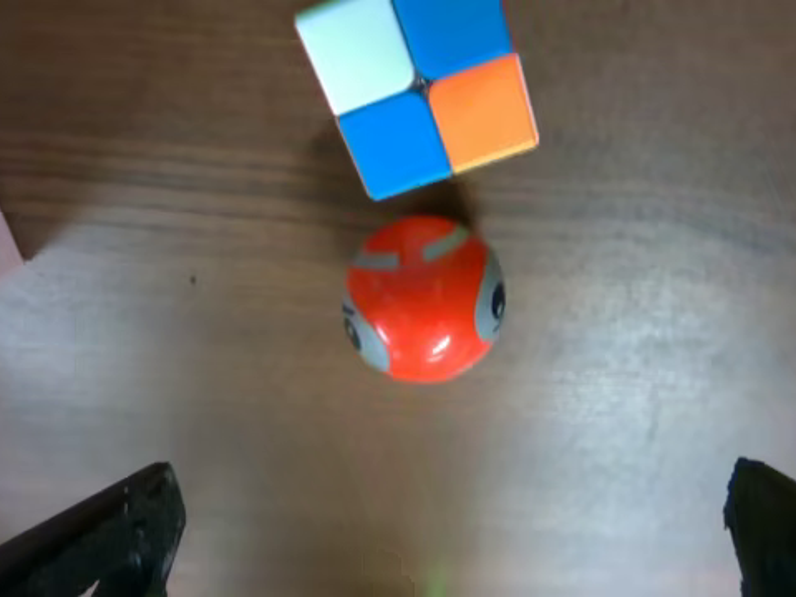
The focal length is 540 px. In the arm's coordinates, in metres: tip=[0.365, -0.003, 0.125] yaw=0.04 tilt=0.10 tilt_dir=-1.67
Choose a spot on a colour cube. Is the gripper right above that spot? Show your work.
Colour cube: pixel (415, 58)
Going straight down, the gripper lands at: (446, 267)
Gap right in the picture ~ -0.008 m
Gap up in the picture ~ 0.061 m
Picture right, in the arm's axes = (cos(yaw), sin(yaw)) = (cos(0.04), sin(0.04)) = (0.999, 0.040)
Picture up, in the arm's axes = (-sin(yaw), cos(yaw)) = (-0.040, 0.999)
Move = gap right * picture right + gap up * picture up = -0.008 * (0.999, 0.040) + 0.061 * (-0.040, 0.999) = (-0.010, 0.061) m
New position = tip + move = (0.365, -0.003) + (-0.010, 0.061) = (0.355, 0.058) m
Length of the move = sqrt((-0.010)**2 + 0.061**2) = 0.062 m
Lined up (within 0.02 m)? 0.062 >= 0.02, so no
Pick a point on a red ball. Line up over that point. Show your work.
Red ball: pixel (425, 282)
Going straight down, the gripper lands at: (446, 267)
Gap right in the picture ~ -0.006 m
Gap up in the picture ~ -0.004 m
Picture right, in the arm's axes = (cos(yaw), sin(yaw)) = (cos(0.04), sin(0.04)) = (0.999, 0.040)
Picture up, in the arm's axes = (-sin(yaw), cos(yaw)) = (-0.040, 0.999)
Move = gap right * picture right + gap up * picture up = -0.006 * (0.999, 0.040) + (-0.004) * (-0.040, 0.999) = (-0.006, -0.004) m
New position = tip + move = (0.365, -0.003) + (-0.006, -0.004) = (0.359, -0.007) m
Length of the move = sqrt((-0.006)**2 + (-0.004)**2) = 0.007 m
Lined up already (within 0.02 m)? 0.007 < 0.02, so yes
